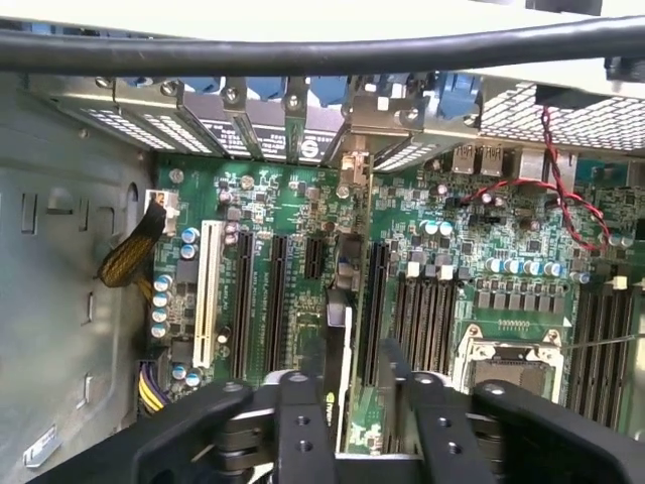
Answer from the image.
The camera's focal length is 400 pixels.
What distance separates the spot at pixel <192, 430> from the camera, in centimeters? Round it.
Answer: about 9 cm
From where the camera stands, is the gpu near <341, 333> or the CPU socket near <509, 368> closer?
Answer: the gpu
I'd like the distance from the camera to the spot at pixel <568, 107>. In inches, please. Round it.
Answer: about 5 in
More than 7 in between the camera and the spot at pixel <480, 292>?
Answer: yes
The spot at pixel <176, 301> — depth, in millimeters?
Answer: about 239 mm
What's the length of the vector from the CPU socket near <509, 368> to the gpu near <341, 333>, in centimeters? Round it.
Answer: about 15 cm
